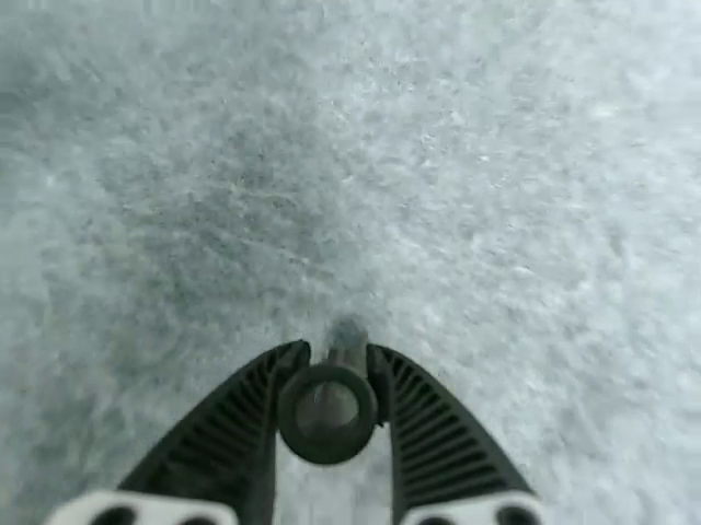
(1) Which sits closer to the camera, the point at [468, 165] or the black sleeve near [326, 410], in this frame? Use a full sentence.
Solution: Looking at the point at [468, 165] and the black sleeve near [326, 410], what sits nearer the lens is the black sleeve near [326, 410].
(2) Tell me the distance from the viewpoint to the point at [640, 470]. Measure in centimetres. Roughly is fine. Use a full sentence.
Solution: Along the camera's viewing axis, the point at [640, 470] is 20 cm out.
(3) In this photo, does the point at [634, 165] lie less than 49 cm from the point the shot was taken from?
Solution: yes
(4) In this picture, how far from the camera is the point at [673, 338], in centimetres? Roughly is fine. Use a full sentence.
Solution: The point at [673, 338] lies at roughly 22 cm from the camera.
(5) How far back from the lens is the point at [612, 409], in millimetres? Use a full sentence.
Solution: The distance from the camera to the point at [612, 409] is 209 mm.
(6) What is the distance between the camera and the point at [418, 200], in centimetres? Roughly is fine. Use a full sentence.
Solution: Seen from the camera, the point at [418, 200] lies at a depth of 22 cm.
